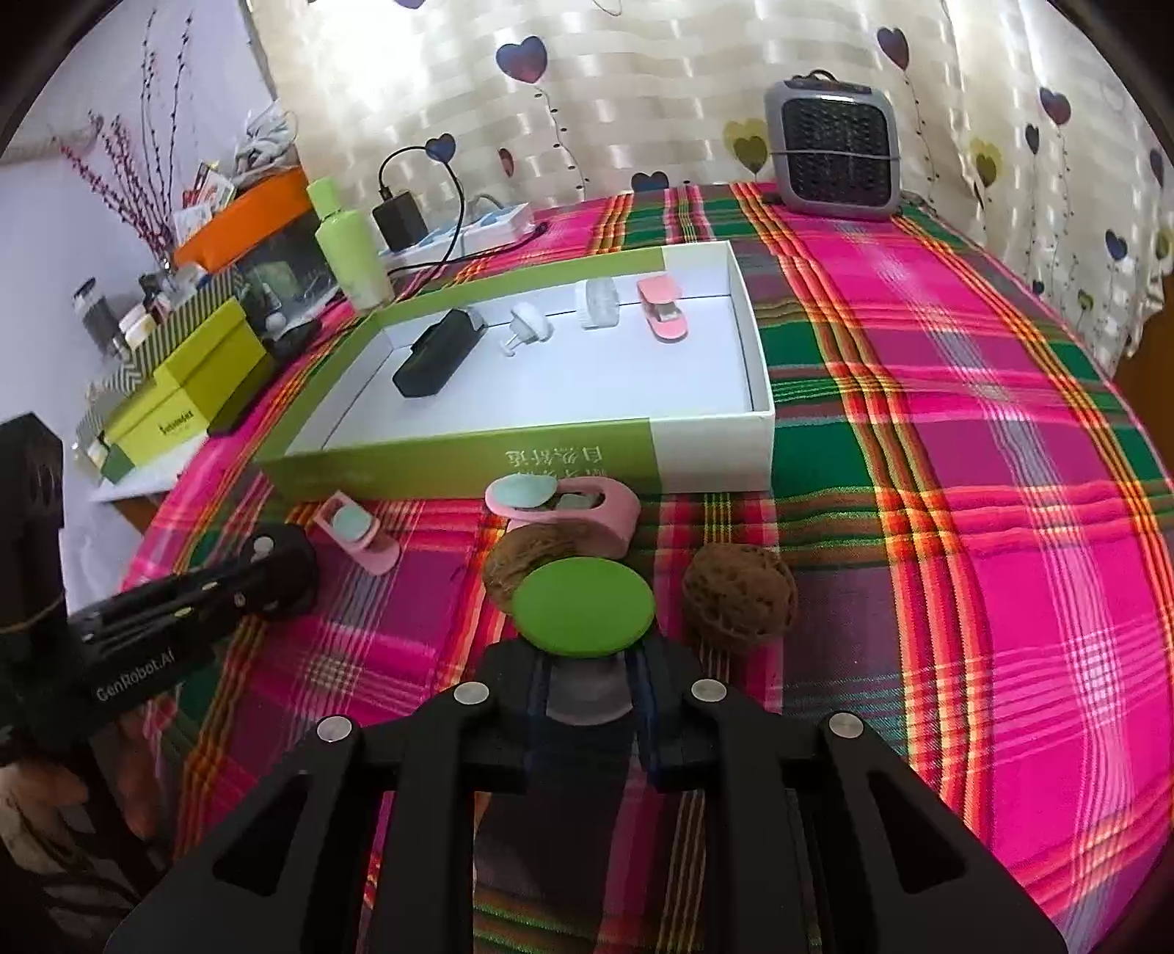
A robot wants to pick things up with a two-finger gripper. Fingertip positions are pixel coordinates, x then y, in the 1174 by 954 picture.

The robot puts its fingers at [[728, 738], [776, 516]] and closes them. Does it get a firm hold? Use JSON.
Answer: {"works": true}

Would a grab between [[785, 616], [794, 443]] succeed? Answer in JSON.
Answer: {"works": false, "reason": "finger_hits_object"}

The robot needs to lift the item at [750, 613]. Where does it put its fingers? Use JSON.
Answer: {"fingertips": [[646, 605], [828, 618]]}

